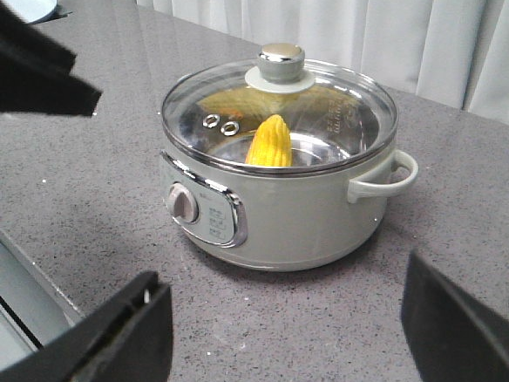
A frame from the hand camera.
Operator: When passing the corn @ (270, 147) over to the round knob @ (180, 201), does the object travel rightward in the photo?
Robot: no
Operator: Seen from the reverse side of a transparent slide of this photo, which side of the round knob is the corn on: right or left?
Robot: left
